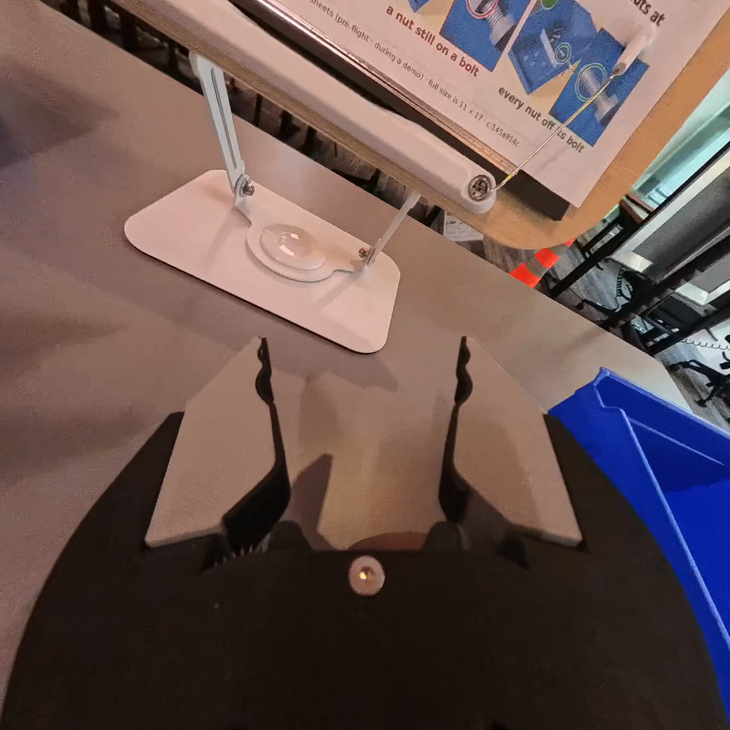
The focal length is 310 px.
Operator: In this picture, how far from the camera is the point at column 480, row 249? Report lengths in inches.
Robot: 103.2
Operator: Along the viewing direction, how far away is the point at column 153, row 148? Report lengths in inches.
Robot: 11.9
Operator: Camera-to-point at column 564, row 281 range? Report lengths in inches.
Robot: 101.2
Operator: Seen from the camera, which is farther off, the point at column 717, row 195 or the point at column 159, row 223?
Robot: point at column 717, row 195
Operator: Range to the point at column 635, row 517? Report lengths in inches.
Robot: 2.5
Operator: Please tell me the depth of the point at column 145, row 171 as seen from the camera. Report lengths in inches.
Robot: 11.0
